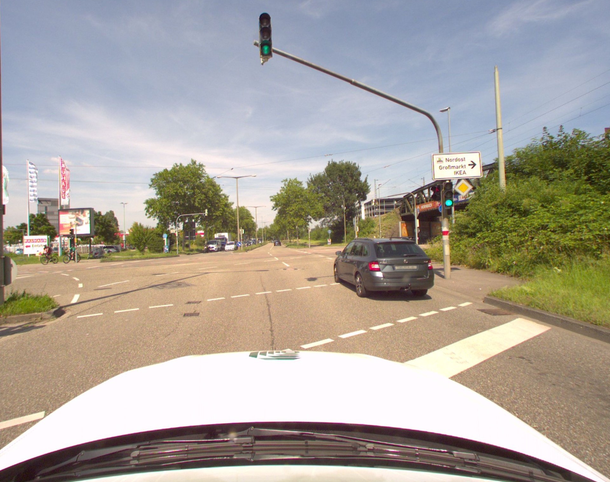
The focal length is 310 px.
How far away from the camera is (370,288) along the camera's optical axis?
7.26 m

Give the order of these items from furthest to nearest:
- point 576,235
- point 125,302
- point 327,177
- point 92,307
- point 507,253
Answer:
point 327,177 > point 507,253 > point 576,235 > point 125,302 > point 92,307

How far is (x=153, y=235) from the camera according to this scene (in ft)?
157

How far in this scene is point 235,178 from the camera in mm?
41213

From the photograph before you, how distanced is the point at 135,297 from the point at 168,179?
3854 cm

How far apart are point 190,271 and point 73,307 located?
7851 millimetres

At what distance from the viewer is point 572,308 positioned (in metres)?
5.95

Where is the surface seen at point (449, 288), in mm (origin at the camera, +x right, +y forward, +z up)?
(3904, 9105, -1284)

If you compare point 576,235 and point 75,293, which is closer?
point 75,293

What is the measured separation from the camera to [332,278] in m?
11.4

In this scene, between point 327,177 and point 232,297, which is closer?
point 232,297

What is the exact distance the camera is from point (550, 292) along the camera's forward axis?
7.44 m

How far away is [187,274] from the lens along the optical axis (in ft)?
42.8

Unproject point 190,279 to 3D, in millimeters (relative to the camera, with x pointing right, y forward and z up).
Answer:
(-4412, 11310, -1441)

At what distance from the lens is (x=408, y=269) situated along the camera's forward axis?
23.8 feet

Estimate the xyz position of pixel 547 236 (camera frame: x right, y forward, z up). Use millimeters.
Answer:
(7296, 10407, 154)

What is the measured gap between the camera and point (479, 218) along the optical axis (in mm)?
15183

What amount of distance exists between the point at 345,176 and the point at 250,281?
53.7 meters

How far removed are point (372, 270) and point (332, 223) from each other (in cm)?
5606

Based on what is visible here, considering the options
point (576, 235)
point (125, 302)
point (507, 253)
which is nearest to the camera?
point (125, 302)

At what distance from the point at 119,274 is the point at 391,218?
52.2m

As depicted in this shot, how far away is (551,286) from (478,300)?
1.77 m

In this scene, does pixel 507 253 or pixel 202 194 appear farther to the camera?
pixel 202 194
